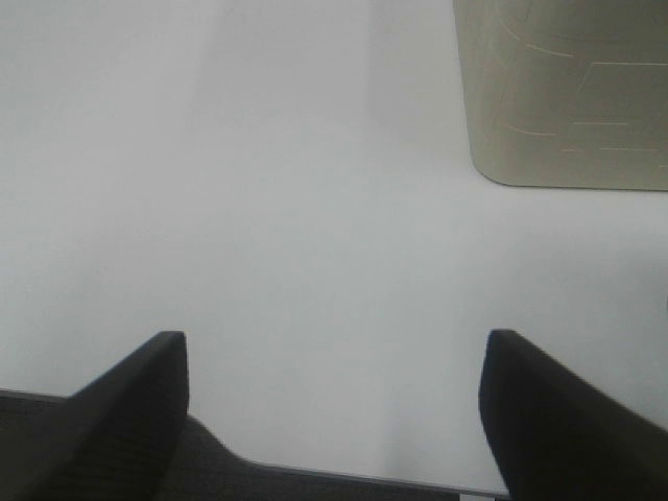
| the beige bin at (564,94) horizontal side vs hand | Right |
| the beige bin at (564,94) forward offset from fingertips along the gripper's axis | 0.230 m |
| the beige bin at (564,94) vertical displacement from gripper boresight, wrist camera | Up: 0.036 m |
